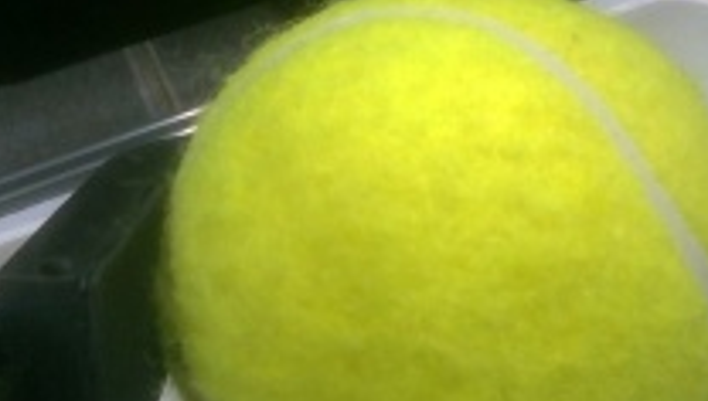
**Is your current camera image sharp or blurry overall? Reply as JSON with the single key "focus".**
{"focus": "blurry"}

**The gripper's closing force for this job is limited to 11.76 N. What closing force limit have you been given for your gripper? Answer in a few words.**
11.76 N

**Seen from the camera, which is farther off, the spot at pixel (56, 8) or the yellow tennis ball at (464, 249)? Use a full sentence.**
Measured from the camera, the farther of the spot at pixel (56, 8) and the yellow tennis ball at (464, 249) is the spot at pixel (56, 8).

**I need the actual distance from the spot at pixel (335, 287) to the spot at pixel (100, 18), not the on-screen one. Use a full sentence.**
The 3D distance between the spot at pixel (335, 287) and the spot at pixel (100, 18) comes to 114.6cm.

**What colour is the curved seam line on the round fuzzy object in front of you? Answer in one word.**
White

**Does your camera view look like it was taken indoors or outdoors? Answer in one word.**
Indoors

